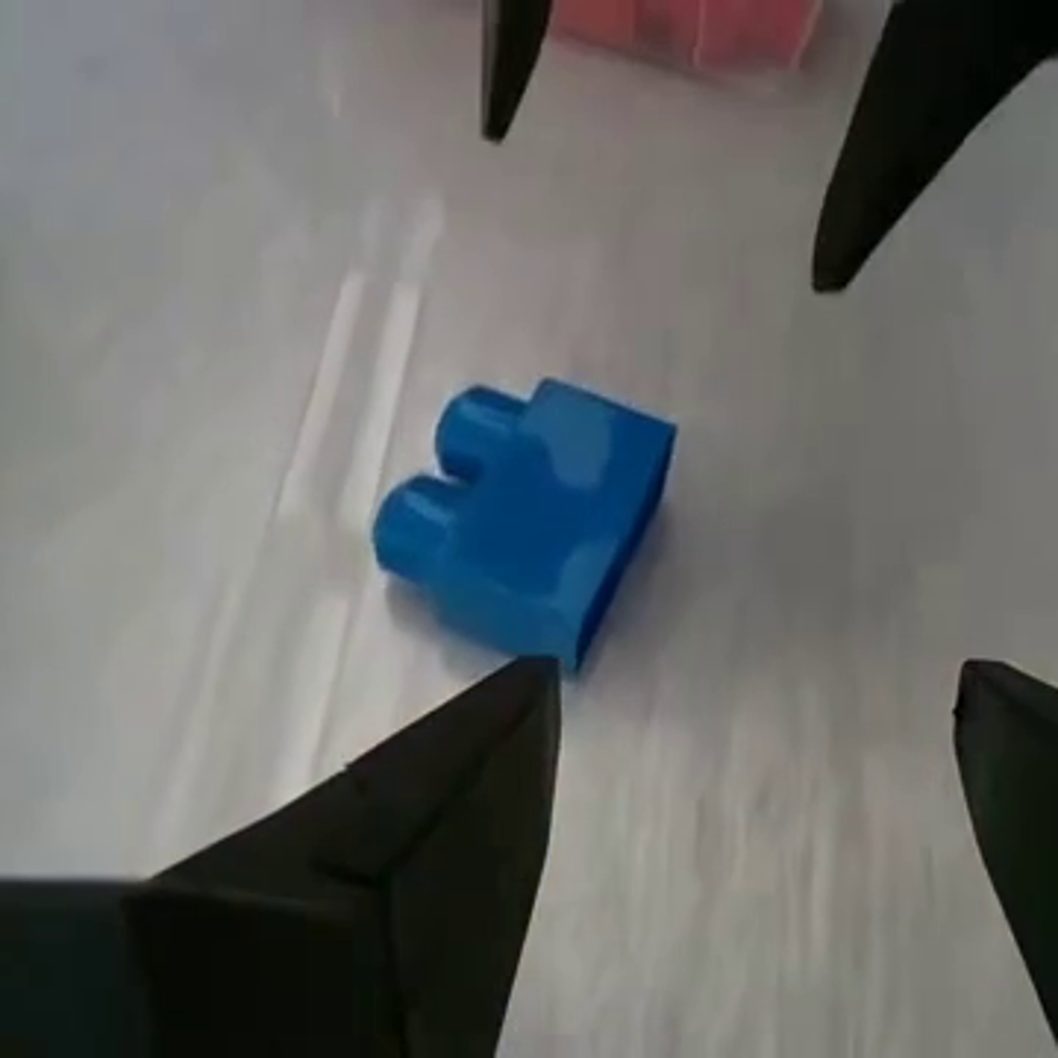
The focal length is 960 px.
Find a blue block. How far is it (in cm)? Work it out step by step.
Pixel: (506, 533)
Edges: (460, 629), (575, 388)
Span in pixels = √((575 − 460)² + (629 − 388)²) = 267 px
Real span ≈ 6.6 cm
Depth = focal length × real span / span in pixels = 960 × 6.6 / 267 = 23.7 cm
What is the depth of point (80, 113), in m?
0.320
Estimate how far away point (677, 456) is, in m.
0.276
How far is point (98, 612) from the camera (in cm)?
23.1
